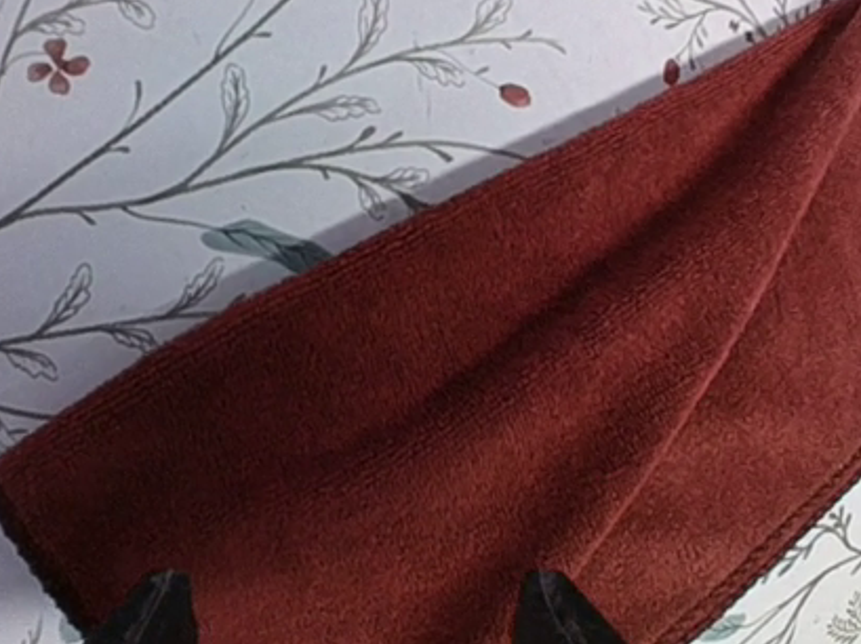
**gripper close to the rust-brown towel at 615,369: should it move right or left to line up?**
Right.

**Is 1 inch forward too short, in the sense that the gripper's fingertips would stop short of the rust-brown towel at 615,369? True or false?**
True.

**Which side should the gripper move toward to increase its distance from the floral table cover at 76,41?**
Right.

**Would moving the gripper ahead by 6 inches carry its fingertips past the floral table cover at 76,41? True or false?**
True.

**quick one: in the image, would the rust-brown towel at 615,369 go down or up to get to the floral table cover at 76,41?**
Up.

